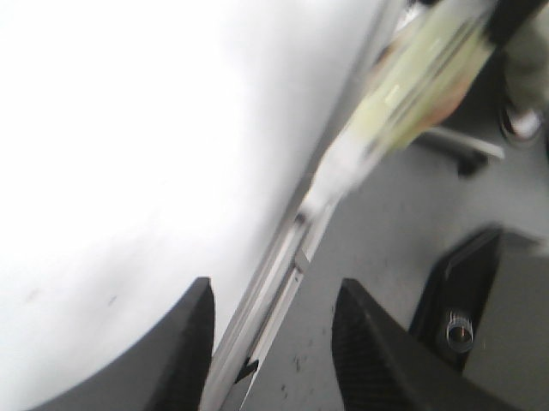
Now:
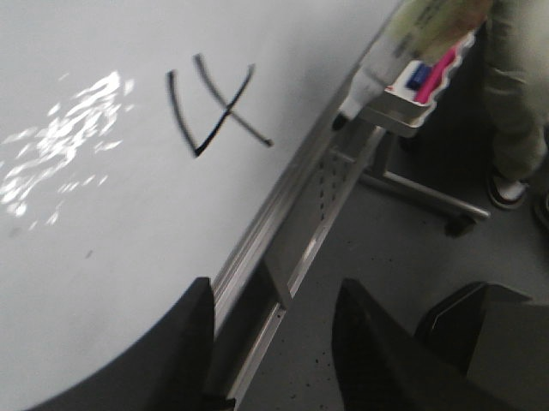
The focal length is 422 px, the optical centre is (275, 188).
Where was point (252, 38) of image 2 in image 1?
[261, 37]
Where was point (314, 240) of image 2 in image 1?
hidden
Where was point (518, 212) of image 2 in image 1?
[533, 149]
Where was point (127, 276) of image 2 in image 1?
[153, 314]
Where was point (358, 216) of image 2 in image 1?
hidden
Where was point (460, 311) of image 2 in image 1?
[473, 254]
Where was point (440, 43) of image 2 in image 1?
moved
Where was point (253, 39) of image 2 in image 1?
[262, 39]
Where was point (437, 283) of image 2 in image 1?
[449, 226]
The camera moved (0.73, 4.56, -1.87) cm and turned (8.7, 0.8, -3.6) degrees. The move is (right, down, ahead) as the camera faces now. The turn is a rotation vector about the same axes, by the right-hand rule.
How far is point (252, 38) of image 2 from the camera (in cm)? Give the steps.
Same point in image 1: (261, 37)
Lens distortion: small
With the camera's turn undone = (261, 37) rotated by (-8.7, -0.8, 3.6) degrees = (263, 105)
Disparity in y = 105 − 38 = 67 px
Pixels from centre = 105 − 188 = -83 px
Depth = (focal length × move down − pixels from centre × move ahead) ÷ disparity = (422 × 4.56 − (-83) × (-1.87)) ÷ 67 = (1924.32 − 155.21) ÷ 67 = 1769.11 ÷ 67 = 26.4 cm
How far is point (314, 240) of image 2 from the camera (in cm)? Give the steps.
Same point in image 1: hidden, so can't triangulate
Depth ≈ 68.0 cm
